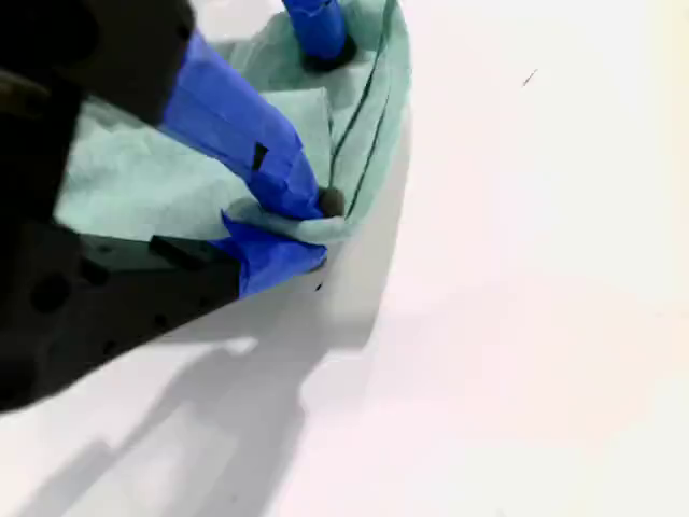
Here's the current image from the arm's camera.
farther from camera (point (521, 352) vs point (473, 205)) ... Point (473, 205).
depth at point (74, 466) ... 15.3 cm.
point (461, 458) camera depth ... 13.5 cm.
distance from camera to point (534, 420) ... 13.8 cm.
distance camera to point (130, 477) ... 14.9 cm.
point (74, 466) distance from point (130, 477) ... 2.0 cm.
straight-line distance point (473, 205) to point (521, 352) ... 6.5 cm.
